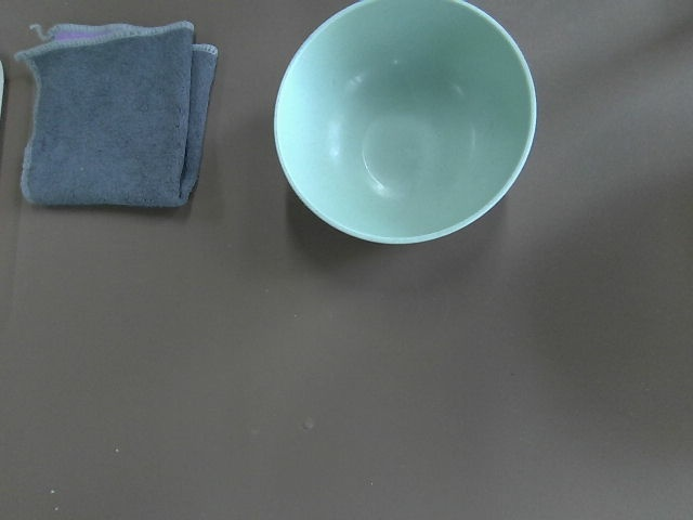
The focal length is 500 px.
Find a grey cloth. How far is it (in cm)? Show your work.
Pixel: (123, 89)
Endpoints: (115, 24), (118, 204)
Span in pixels = sqrt((118 - 115)^2 + (204 - 24)^2) = 180 px
True span: about 12.9 cm
Depth = focal length * true span / span in pixels = 500 * 12.9 / 180 = 35.8 cm
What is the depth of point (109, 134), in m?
0.343
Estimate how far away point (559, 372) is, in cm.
28.6
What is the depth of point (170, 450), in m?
0.320
